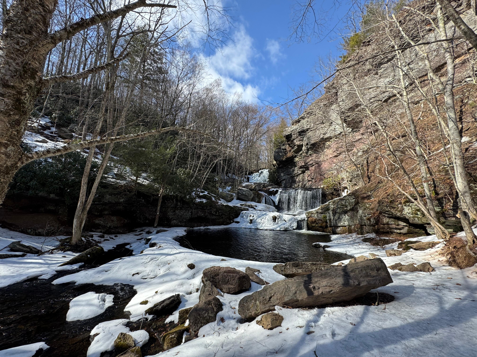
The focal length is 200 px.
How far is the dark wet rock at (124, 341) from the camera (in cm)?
288.9
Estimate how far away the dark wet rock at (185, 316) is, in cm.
340.8
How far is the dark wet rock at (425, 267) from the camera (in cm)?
380.3
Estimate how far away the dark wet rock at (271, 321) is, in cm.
252.5
